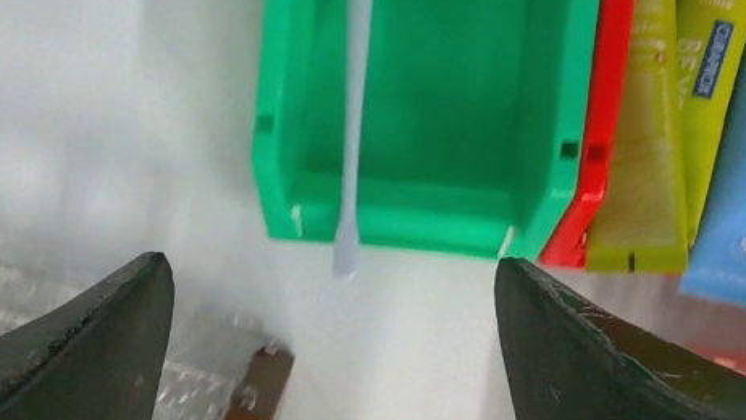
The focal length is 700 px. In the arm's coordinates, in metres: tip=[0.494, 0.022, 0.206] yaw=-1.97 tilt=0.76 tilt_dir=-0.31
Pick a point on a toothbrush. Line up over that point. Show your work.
Toothbrush: at (356, 57)
Spot straight below the gripper: (366, 186)
Offset right in the picture ≈ -0.004 m
Offset up in the picture ≈ 0.057 m
Picture right, in the arm's axes = (cos(yaw), sin(yaw)) = (cos(-1.97), sin(-1.97)) = (-0.389, -0.921)
Picture up, in the arm's axes = (-sin(yaw), cos(yaw)) = (0.921, -0.389)
Move = offset right * picture right + offset up * picture up = -0.004 * (-0.389, -0.921) + 0.057 * (0.921, -0.389) = (0.054, -0.018) m
New position = tip + move = (0.494, 0.022) + (0.054, -0.018) = (0.548, 0.004) m
Distance to move = sqrt(0.054^2 + (-0.018)^2) = 0.057 m
Lined up before moving (within 0.02 m)? 0.057 >= 0.02, so no
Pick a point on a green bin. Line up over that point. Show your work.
Green bin: at (268, 41)
Spot straight below the gripper: (366, 186)
Offset right in the picture ≈ -0.034 m
Offset up in the picture ≈ 0.060 m
Picture right, in the arm's axes = (cos(yaw), sin(yaw)) = (cos(-1.97), sin(-1.97)) = (-0.389, -0.921)
Picture up, in the arm's axes = (-sin(yaw), cos(yaw)) = (0.921, -0.389)
Move = offset right * picture right + offset up * picture up = -0.034 * (-0.389, -0.921) + 0.060 * (0.921, -0.389) = (0.068, 0.008) m
New position = tip + move = (0.494, 0.022) + (0.068, 0.008) = (0.562, 0.030) m
Distance to move = sqrt(0.068^2 + 0.008^2) = 0.068 m
Lined up before moving (within 0.02 m)? 0.068 >= 0.02, so no
